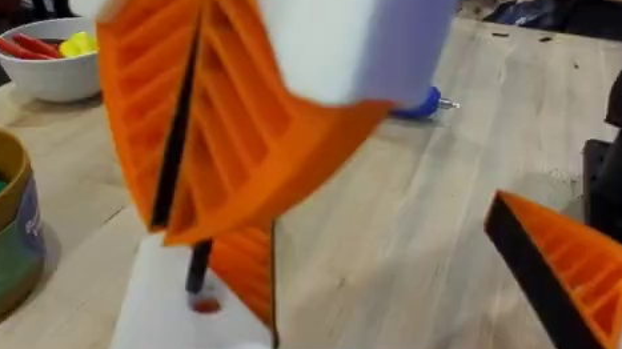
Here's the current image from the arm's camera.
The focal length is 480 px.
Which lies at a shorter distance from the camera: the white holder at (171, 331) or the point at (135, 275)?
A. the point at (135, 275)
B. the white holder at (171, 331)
B
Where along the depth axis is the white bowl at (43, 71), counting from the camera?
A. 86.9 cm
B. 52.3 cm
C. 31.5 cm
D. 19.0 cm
B
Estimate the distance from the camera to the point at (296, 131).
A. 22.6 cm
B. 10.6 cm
B
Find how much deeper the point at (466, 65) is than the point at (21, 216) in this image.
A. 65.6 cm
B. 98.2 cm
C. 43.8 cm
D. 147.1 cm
C
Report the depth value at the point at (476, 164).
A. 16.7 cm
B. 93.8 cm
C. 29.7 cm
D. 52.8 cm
D
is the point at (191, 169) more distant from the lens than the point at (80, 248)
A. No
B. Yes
A
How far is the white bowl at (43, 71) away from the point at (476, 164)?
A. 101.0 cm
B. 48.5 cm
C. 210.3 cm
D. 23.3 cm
B
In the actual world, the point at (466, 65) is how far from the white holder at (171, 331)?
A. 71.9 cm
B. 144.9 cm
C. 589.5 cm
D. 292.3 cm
A
